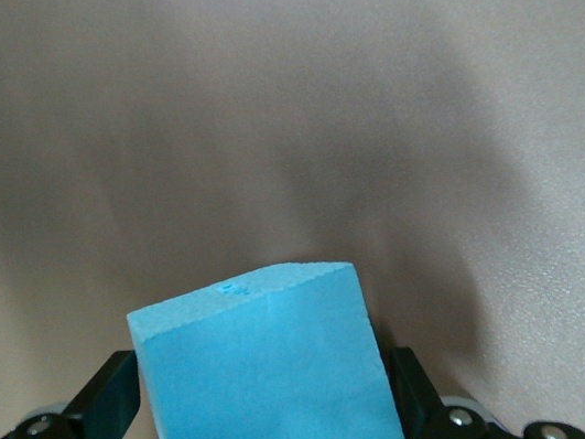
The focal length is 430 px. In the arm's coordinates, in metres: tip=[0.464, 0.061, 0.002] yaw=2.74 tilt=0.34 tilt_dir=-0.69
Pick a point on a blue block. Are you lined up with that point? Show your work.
Blue block: at (264, 376)
Spot straight below the gripper: (265, 355)
Error right in the image ~ 0.019 m
Error up in the image ~ 0.014 m (as if seen from straight overhead; perspective puts the point's pixel below the landing spot)
Image right, in the arm's axes = (cos(yaw), sin(yaw)) = (cos(2.74), sin(2.74)) = (-0.920, 0.391)
Image up, in the arm's axes = (-sin(yaw), cos(yaw)) = (-0.391, -0.920)
Move = error right * image right + error up * image up = 0.019 * (-0.920, 0.391) + 0.014 * (-0.391, -0.920) = (-0.023, -0.005) m
Goal = tip + move = (0.464, 0.061) + (-0.023, -0.005) = (0.441, 0.056) m
Length of the move = sqrt((-0.023)**2 + (-0.005)**2) = 0.024 m
Lined up (within 0.02 m)? 0.024 >= 0.02, so no
